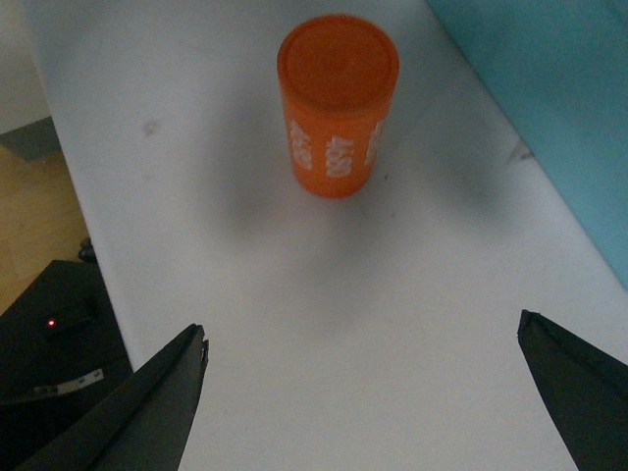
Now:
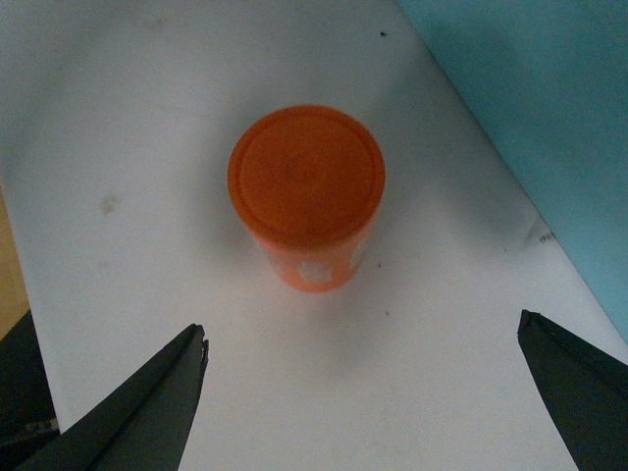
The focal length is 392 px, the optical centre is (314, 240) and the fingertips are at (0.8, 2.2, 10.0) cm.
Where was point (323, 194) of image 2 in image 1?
[351, 77]
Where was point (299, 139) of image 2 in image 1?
[333, 39]
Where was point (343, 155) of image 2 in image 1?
[367, 50]
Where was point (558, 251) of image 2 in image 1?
[536, 167]
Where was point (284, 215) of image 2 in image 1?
[321, 91]
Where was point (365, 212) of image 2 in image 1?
[384, 90]
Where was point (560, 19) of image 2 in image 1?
out of view
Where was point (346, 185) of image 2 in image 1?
[370, 71]
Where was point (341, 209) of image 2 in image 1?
[366, 87]
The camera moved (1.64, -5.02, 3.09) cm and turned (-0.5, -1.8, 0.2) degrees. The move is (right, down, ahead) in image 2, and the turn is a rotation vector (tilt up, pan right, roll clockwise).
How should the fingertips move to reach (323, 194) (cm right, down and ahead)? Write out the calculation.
In image 1: (351, 77)
Lens distortion: small
With the camera's turn undone = (351, 77) rotated by (0.5, 1.8, -0.2) degrees = (363, 72)
Parallax in y = 72 - 194 = -122 px
Pixels from centre = 72 - 240 = -168 px
Depth = (focal length * move down - pixels from centre * move ahead) / parallax = (392 * (-5.02) - (-168) * 3.09) / (-122) = (-1967.84 - (-519.12)) / (-122) = -1448.72 / (-122) = 11.9 cm
Right of the camera = (x - centre x) * depth / focal length = (323 - 314) * 11.9 / 392 = 0.3 cm
Down from the camera = (y - centre y) * depth / focal length = (194 - 240) * 11.9 / 392 = -1.4 cm
Offset = (right, down, depth) - fingertips = (0.3, -1.4, 11.9) - (0.8, 2.2, 10.0) = (-0.5, -3.6, 1.9) cm
Between the fingers? no
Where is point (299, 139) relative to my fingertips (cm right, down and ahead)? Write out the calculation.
In image 1: (333, 39)
Lens distortion: small
With the camera's turn undone = (333, 39) rotated by (0.5, 1.8, -0.2) degrees = (345, 34)
Parallax in y = 34 - 139 = -105 px
Pixels from centre = 34 - 240 = -206 px
Depth = (focal length * move down - pixels from centre * move ahead) / parallax = (392 * (-5.02) - (-206) * 3.09) / (-105) = (-1967.84 - (-636.54)) / (-105) = -1331.3 / (-105) = 12.7 cm
Right of the camera = (x - centre x) * depth / focal length = (299 - 314) * 12.7 / 392 = -0.5 cm
Down from the camera = (y - centre y) * depth / focal length = (139 - 240) * 12.7 / 392 = -3.3 cm
Offset = (right, down, depth) - fingertips = (-0.5, -3.3, 12.7) - (0.8, 2.2, 10.0) = (-1.3, -5.5, 2.7) cm
Between the fingers? no
